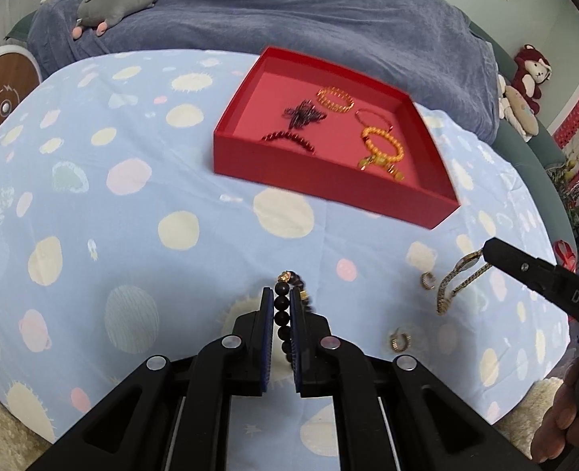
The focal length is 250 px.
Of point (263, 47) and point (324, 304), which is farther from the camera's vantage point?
point (263, 47)

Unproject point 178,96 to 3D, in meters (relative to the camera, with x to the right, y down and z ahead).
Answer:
(-0.142, -0.179, 0.260)

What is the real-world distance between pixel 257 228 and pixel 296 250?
0.036 metres

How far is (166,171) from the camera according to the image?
0.200 metres

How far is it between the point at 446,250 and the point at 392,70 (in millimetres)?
828

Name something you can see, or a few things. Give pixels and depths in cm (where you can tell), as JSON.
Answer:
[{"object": "slate-blue towelling cover", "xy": [280, 21], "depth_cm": 66.0}, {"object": "grey plush animal", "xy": [116, 3]}]

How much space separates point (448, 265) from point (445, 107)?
95.8cm

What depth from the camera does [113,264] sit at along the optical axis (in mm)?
150

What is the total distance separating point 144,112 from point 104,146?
0.224 feet

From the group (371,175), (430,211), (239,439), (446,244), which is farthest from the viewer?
(446,244)

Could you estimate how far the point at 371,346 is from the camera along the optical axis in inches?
6.69

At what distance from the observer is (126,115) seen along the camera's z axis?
225 millimetres

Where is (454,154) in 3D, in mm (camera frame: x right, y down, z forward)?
(308, -147, 364)

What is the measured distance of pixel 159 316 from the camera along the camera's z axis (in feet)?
0.475

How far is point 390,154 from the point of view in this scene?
0.294m

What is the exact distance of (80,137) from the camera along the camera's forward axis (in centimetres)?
19.4

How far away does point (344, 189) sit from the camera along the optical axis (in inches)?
8.29

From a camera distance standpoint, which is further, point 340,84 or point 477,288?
point 340,84
